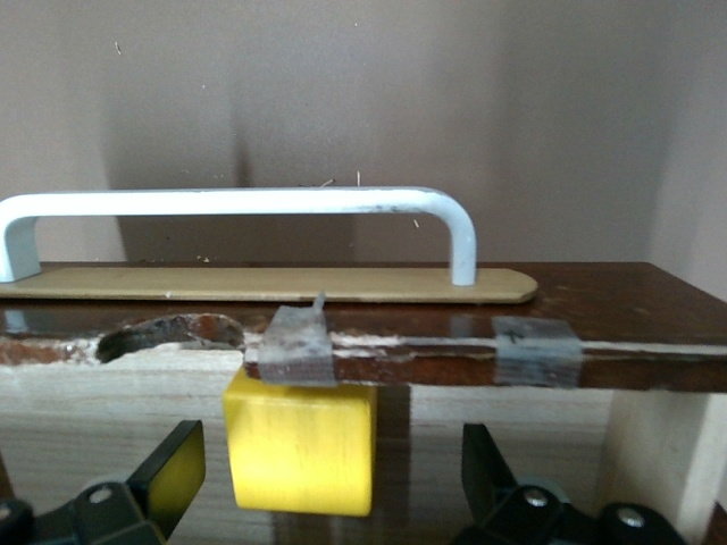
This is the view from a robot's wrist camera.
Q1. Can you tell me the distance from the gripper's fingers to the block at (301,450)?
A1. roughly 22 mm

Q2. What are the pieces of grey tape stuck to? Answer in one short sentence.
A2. They are stuck to the front edge of the dark brown wooden board.

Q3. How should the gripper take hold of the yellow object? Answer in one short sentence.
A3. Close the jaws gently on its left and right sides, keeping clear of the wooden edge above it.

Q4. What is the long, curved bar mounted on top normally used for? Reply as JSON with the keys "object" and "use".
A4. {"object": "handle", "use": "gripping by hand to pull, open or lift something"}

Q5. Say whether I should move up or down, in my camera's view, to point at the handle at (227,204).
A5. up

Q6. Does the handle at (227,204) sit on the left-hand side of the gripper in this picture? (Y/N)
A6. Y

